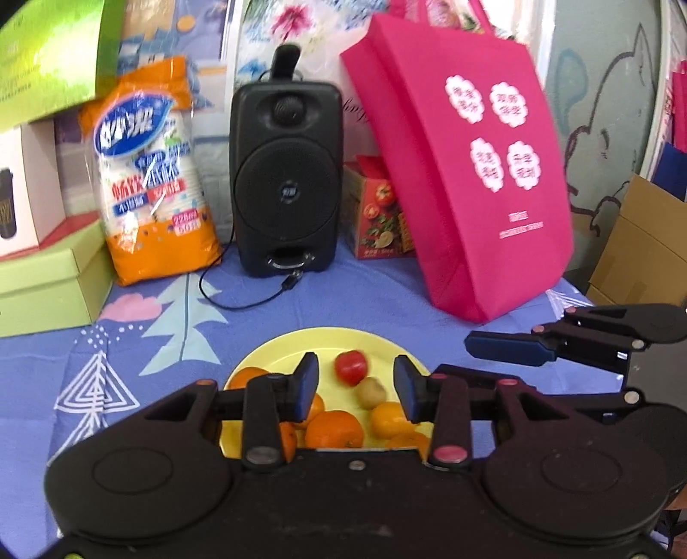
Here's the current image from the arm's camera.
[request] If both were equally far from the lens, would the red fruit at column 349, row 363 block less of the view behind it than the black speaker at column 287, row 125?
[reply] yes
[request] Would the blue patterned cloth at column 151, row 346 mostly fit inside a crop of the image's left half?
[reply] yes
